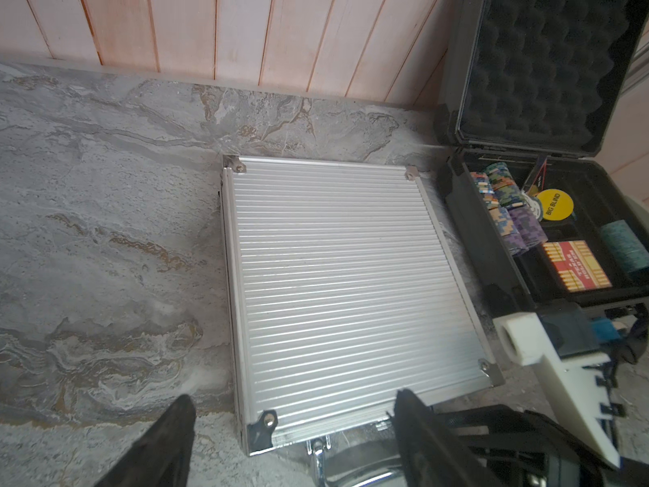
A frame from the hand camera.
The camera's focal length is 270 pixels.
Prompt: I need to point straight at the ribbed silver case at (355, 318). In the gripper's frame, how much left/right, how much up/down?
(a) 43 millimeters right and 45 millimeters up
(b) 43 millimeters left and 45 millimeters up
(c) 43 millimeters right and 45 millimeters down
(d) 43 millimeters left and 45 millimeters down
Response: c

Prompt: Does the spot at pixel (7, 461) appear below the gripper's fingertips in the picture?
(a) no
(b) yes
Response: b

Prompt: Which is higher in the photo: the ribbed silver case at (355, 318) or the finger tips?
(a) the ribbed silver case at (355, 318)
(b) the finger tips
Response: a

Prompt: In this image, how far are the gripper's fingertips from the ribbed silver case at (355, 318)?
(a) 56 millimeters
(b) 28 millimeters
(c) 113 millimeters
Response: c

